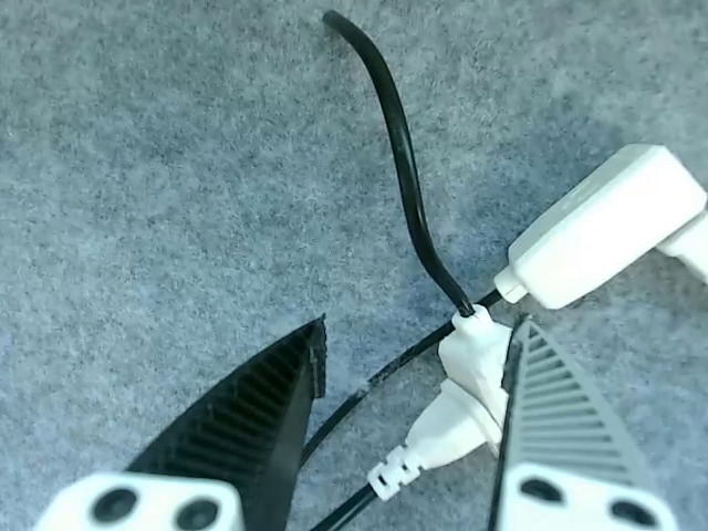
> Can you tell how far point (409, 309) is from the camera?
7.2 inches
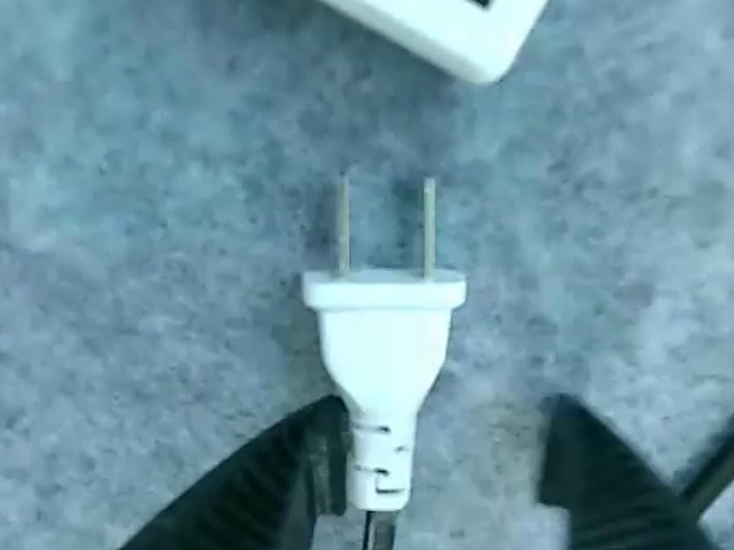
> Can you tell how far point (348, 249) is from the camera?
4.3 inches
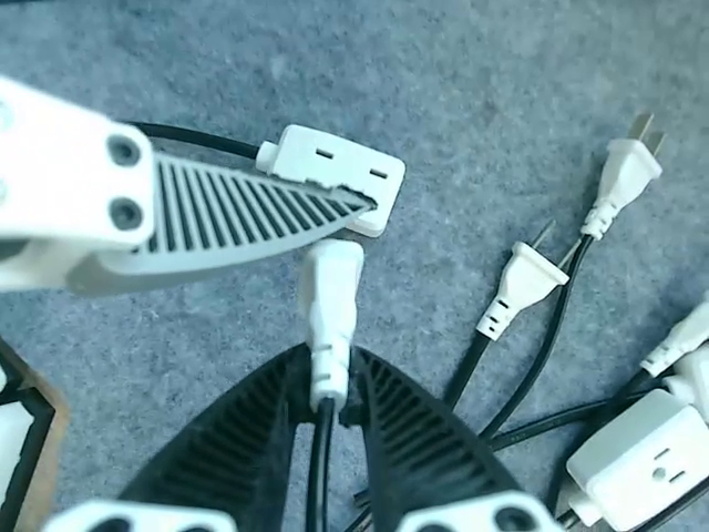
> Can you tell how far point (512, 467) is from the camera?
7.8 inches
